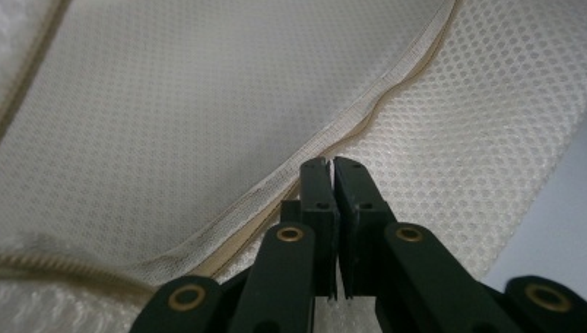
the spot at pixel [374, 209] depth (from camera) (mm): 72
the spot at pixel [387, 275] distance to camera (mm): 65
the spot at pixel [376, 276]/the spot at pixel [567, 320] closer to camera: spot at pixel [567, 320]
the spot at pixel [403, 253] distance from the spot at pixel [387, 275] (mm): 8
distance between the spot at pixel [567, 320] and the spot at pixel [376, 276] (mm): 34
farther of the spot at pixel [432, 200] and the spot at pixel [374, 273]: spot at pixel [432, 200]
the spot at pixel [403, 253] depth (from camera) (mm): 60
